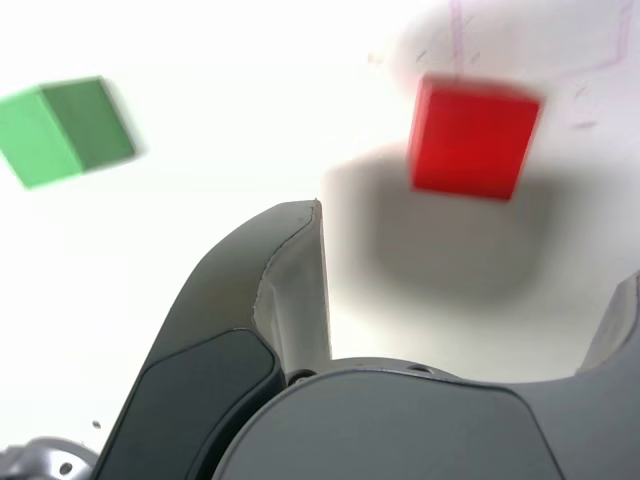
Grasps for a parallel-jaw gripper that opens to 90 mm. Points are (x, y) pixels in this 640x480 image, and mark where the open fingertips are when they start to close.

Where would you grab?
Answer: [[387, 121], [531, 147]]

